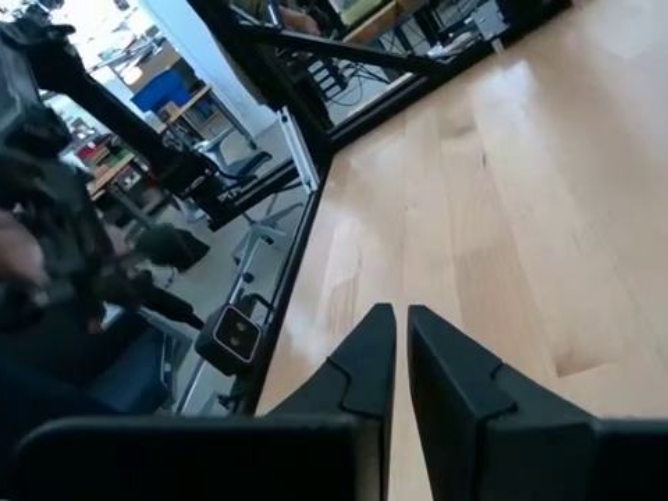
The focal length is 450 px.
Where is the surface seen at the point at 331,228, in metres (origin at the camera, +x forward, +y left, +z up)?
(0.529, 0.001, 0.025)

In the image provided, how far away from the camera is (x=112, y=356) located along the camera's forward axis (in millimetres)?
1632

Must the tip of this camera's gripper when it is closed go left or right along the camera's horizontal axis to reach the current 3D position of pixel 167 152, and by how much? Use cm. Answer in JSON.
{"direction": "left", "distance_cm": 28.9}

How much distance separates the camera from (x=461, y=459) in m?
0.07

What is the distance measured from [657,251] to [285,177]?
24.94 inches

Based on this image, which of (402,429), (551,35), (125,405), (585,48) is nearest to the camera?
(402,429)

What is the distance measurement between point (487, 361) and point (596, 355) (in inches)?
6.78

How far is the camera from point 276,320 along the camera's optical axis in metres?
0.45

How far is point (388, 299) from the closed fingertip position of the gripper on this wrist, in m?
0.25

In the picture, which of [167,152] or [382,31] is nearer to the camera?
[167,152]

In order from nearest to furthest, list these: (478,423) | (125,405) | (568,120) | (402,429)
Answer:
(478,423) < (402,429) < (568,120) < (125,405)

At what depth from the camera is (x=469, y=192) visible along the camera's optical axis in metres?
0.39

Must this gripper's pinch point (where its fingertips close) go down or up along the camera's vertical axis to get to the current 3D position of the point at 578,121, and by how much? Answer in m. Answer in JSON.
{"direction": "up", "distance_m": 0.125}

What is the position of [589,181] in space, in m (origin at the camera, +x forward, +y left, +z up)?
(0.301, -0.177, 0.048)

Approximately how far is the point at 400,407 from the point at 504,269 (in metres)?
0.11

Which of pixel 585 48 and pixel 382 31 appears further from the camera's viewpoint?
pixel 382 31

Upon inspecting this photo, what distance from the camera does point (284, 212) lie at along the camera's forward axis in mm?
3372

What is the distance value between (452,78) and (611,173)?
1.325ft

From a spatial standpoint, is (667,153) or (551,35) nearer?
(667,153)

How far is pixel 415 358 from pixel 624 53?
43.7cm

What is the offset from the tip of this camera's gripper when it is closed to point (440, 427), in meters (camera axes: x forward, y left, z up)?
(-0.030, -0.001, -0.013)

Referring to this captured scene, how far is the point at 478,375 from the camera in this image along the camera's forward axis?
69 mm

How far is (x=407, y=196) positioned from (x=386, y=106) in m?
0.28

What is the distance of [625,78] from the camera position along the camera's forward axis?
0.36 meters

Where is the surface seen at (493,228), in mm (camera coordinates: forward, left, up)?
(333, -120, 16)

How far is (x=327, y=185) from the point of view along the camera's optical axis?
0.65m

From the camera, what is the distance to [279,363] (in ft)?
1.28
